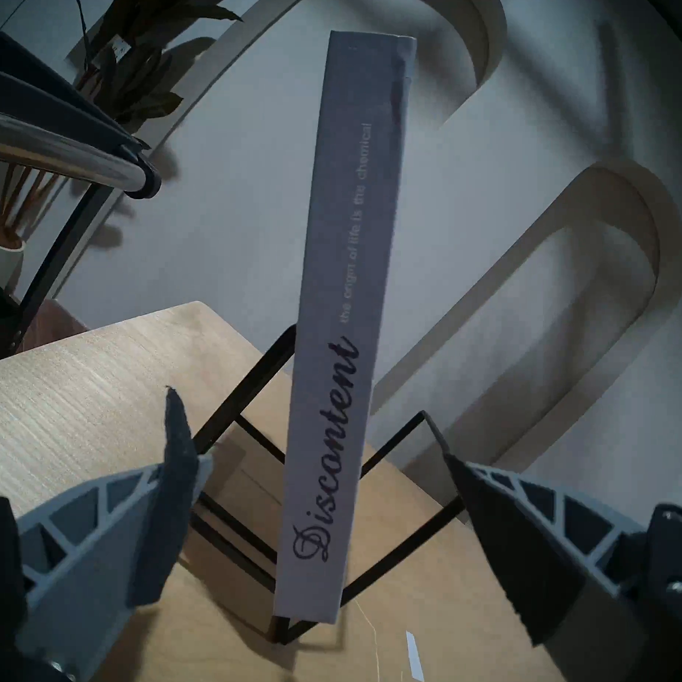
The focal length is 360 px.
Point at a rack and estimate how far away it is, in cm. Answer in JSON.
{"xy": [258, 379], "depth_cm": 16.1}
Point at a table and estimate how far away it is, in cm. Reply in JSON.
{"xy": [16, 406], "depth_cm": 17.5}
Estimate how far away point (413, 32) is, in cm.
124.7
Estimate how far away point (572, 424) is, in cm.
148.9
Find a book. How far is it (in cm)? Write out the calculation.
Position in the image: (344, 323)
Opposite edges: (297, 322), (380, 332)
Apparent size = sqrt((380 - 297)**2 + (332 - 322)**2) = 84 px
Real size ~ 2.9 cm
Depth = focal length * real size / apparent size = 360 * 2.9 / 84 = 12.4 cm
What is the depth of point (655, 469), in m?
1.575
